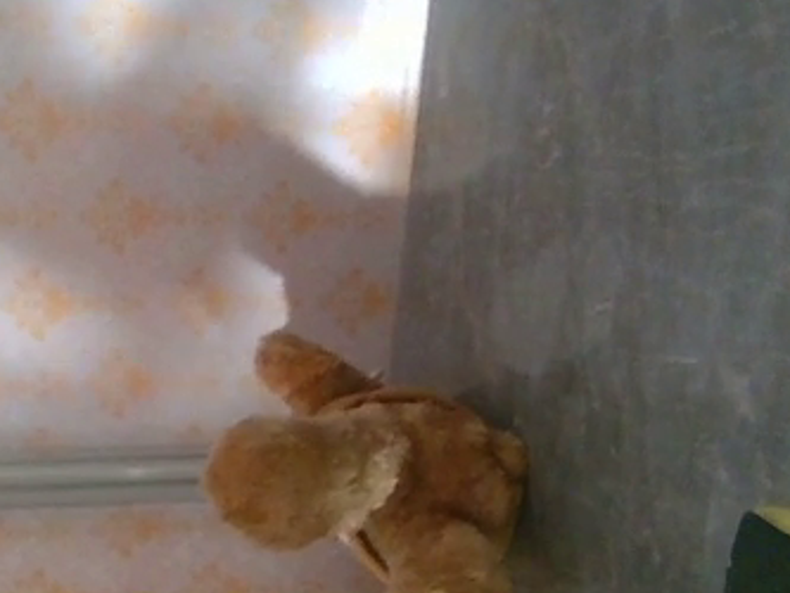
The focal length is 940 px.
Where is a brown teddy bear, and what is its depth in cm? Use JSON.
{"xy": [376, 466], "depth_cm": 45.2}
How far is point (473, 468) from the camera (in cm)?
48.8
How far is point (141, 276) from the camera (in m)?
0.719
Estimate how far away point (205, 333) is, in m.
0.744
